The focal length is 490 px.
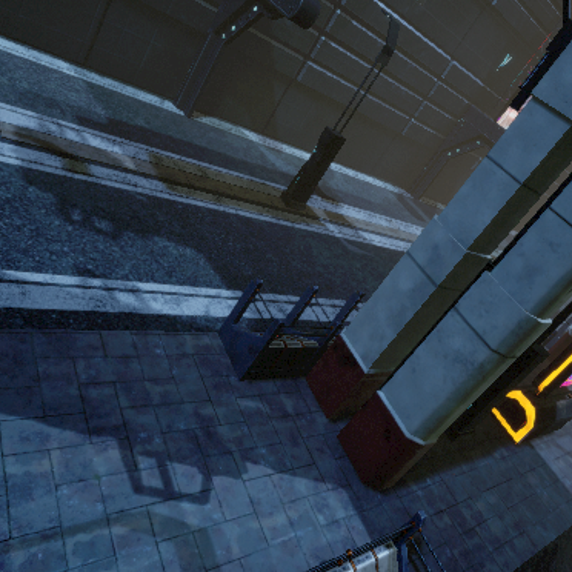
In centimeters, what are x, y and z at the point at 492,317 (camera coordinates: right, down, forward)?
(263, 39, 596)

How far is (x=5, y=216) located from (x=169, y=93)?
8862 mm

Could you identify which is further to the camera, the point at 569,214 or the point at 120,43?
the point at 120,43

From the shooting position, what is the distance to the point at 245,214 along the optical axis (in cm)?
1229

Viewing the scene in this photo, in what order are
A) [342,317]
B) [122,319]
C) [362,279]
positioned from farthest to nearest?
1. [362,279]
2. [342,317]
3. [122,319]

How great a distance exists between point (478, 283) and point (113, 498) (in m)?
4.87

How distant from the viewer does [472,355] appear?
6.14 meters

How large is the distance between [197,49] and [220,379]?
1118 centimetres

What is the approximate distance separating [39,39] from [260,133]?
7.19 meters

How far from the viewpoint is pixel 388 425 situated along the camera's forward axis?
7.07 m

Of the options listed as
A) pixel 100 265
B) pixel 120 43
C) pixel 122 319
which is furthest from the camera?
pixel 120 43

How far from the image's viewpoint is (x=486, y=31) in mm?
18441

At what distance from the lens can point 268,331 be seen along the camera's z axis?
293 inches

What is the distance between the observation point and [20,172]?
910 cm

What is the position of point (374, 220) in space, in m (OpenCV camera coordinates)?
(3.23, -2.37, 17.19)

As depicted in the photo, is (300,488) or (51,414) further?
(300,488)

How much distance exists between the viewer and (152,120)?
13.7m

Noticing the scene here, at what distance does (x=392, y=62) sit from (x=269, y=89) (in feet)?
16.0

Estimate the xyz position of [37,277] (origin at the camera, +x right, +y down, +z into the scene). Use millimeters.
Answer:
(-3408, -158, 7497)

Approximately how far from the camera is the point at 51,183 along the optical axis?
9.30 meters

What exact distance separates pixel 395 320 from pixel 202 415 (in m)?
2.99

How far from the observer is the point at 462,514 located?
8.06 metres
